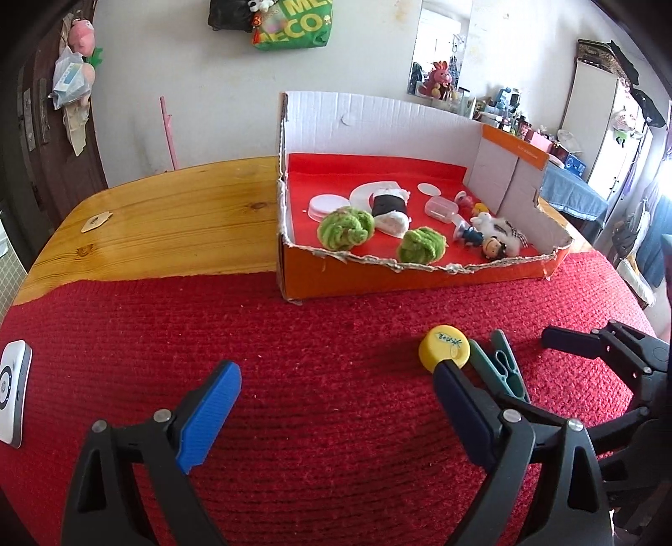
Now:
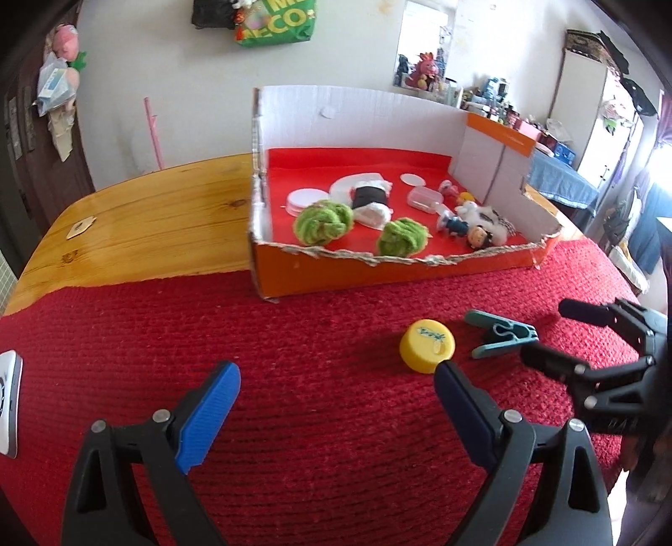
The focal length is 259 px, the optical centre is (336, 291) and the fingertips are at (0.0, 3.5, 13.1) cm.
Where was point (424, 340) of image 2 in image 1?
[442, 345]
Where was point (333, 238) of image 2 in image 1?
[355, 244]
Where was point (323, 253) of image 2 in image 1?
[351, 257]
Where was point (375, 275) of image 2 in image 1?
[396, 281]
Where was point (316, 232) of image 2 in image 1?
[339, 237]
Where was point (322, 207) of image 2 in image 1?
[346, 213]
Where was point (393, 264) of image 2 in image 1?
[416, 271]
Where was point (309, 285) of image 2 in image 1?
[333, 288]
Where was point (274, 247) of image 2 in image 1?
[303, 250]
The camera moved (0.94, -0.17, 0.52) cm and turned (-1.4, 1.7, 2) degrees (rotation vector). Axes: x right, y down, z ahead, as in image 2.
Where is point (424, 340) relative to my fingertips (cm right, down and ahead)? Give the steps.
Match in image 1: (442, 345)
Lens distortion: too large to triangulate
Estimated depth ≈ 13.7 cm
Right of the camera ≈ 4.9 cm
Down from the camera ≈ 2.8 cm
Offset = (right, down, depth) - fingertips = (4.9, 2.8, 13.7) - (0.0, 3.5, 13.1) = (4.9, -0.7, 0.6) cm
Is that point where the fingertips would close? maybe
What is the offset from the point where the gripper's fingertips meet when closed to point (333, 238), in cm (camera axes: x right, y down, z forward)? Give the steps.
Match in image 1: (355, 244)
Lens distortion: small
Without the rotation = (355, 244) rotated by (1.4, -1.7, -2) degrees = (346, 237)
Parallax in x = 346 - 333 = 13 px
Pixels from centre = 346 - 336 = 10 px
Depth = (focal length * move right - pixels from centre * move ahead) / parallax = (259 * 0.94 - 10 * 0.52) / 13 = (243.46 - 5.2) / 13 = 238.26 / 13 = 18.3 cm
Right of the camera = (x - centre x) * depth / focal length = (333 - 336) * 18.3 / 259 = -0.2 cm
Down from the camera = (y - centre y) * depth / focal length = (238 - 291) * 18.3 / 259 = -3.7 cm
Offset = (right, down, depth) - fingertips = (-0.2, -3.7, 18.3) - (0.0, 3.5, 13.1) = (-0.2, -7.2, 5.2) cm
Is that point where the fingertips would close? no
